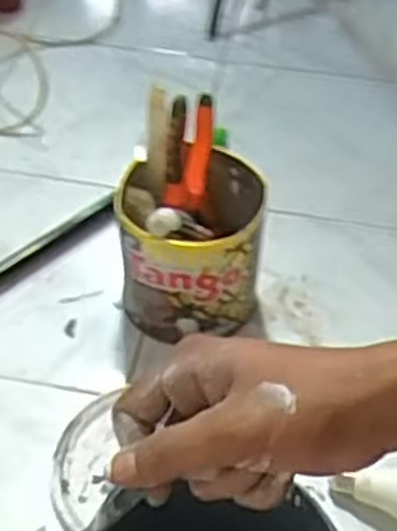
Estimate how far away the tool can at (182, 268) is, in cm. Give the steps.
Opposite edges: (214, 147), (214, 335)
Actual size ≈ 19.7 cm
Apparent size = 335 - 147 = 188 px
Focal length ≈ 870 px
Depth = focal length · actual size / apparent size = 870 · 19.7 / 188 = 91.2 cm
